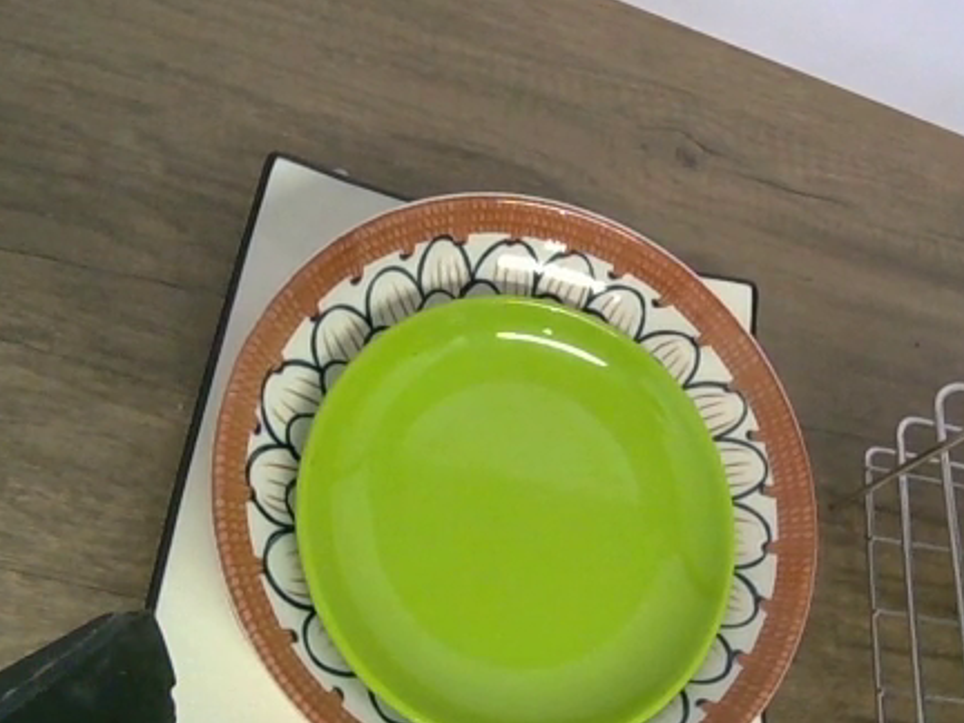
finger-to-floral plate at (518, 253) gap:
24.5 cm
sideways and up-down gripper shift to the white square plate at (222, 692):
10.2 cm to the left and 12.8 cm down
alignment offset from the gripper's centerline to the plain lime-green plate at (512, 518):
2.0 cm to the left and 10.8 cm down
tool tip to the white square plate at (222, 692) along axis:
11.5 cm
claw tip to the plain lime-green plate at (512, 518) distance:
20.5 cm
